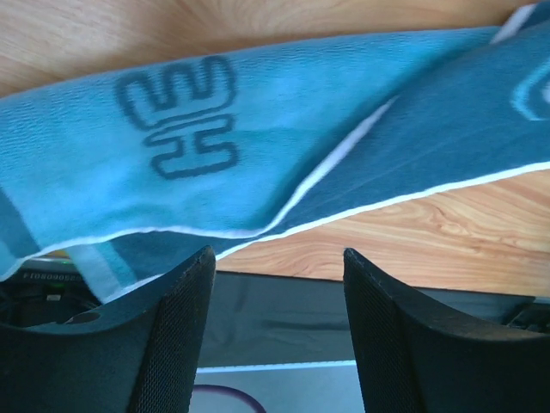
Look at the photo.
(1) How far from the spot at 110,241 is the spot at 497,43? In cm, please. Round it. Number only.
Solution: 26
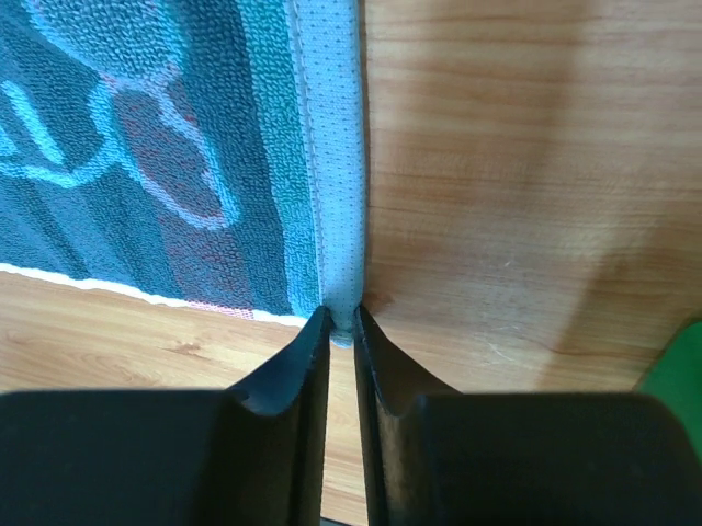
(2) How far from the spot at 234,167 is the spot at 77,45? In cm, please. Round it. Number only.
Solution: 5
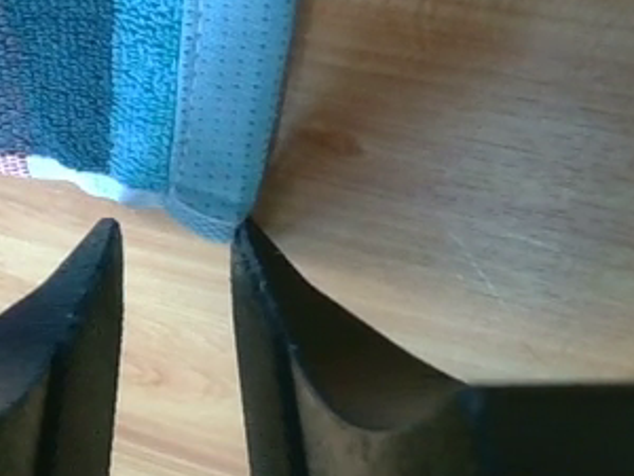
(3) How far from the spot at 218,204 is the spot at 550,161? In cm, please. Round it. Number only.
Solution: 5
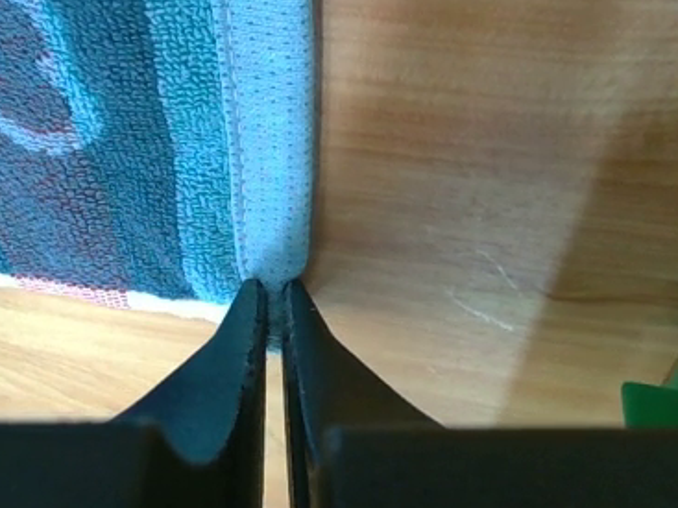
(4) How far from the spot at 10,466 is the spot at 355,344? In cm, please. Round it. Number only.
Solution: 13
